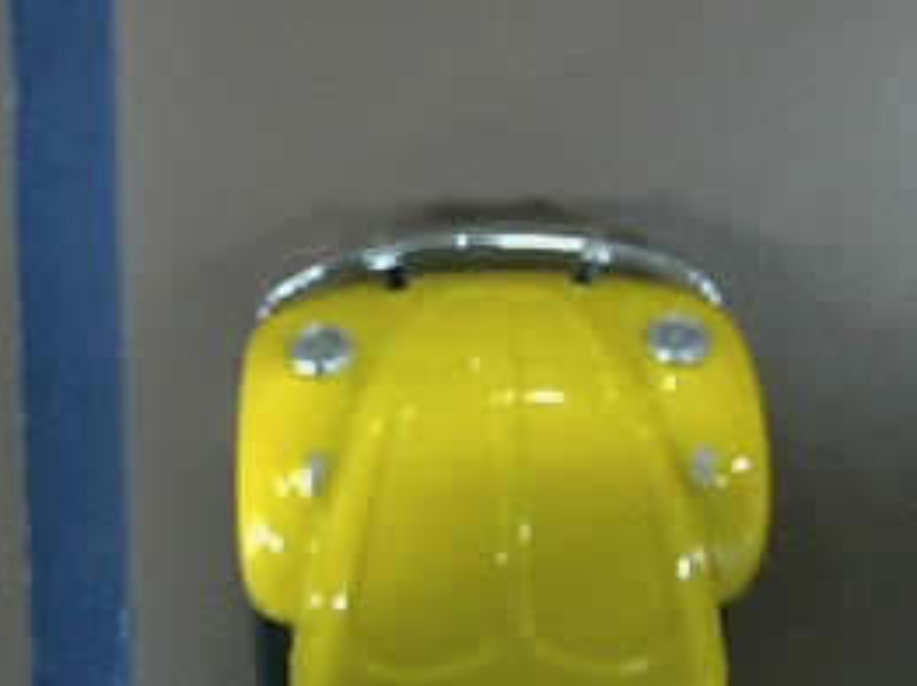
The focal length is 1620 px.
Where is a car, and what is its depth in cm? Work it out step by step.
Position in the image: (502, 460)
Edge pixels: (288, 642), (722, 642)
Span in the image = 722 − 288 = 434 px
Physical span ≈ 3.6 cm
Depth = focal length × physical span / span in the image = 1620 × 3.6 / 434 = 13.4 cm
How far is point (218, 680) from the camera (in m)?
0.169
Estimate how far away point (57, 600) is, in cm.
16.7
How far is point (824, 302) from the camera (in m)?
0.164
